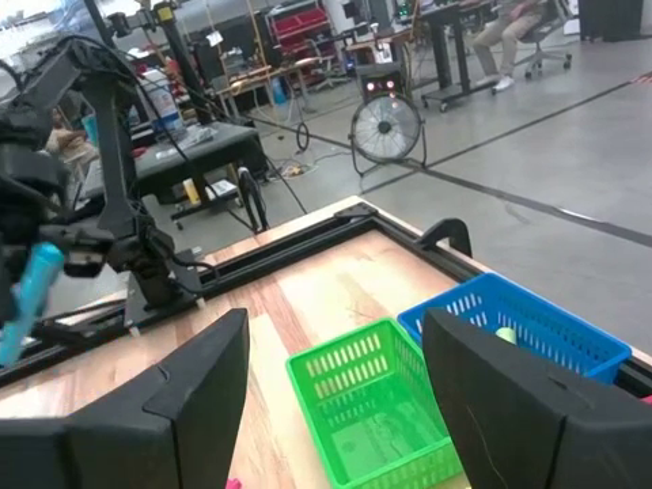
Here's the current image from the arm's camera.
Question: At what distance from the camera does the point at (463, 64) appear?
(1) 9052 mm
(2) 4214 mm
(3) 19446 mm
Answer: (2)

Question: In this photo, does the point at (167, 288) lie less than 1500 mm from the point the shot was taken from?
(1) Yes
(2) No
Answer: (1)

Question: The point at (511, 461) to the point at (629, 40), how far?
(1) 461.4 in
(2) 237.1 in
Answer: (2)

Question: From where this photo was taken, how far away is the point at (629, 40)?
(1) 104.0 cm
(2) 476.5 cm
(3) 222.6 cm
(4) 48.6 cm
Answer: (2)

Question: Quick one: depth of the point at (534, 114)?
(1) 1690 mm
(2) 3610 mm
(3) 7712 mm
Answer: (2)

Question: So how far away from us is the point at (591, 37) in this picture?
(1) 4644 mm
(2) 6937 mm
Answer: (1)

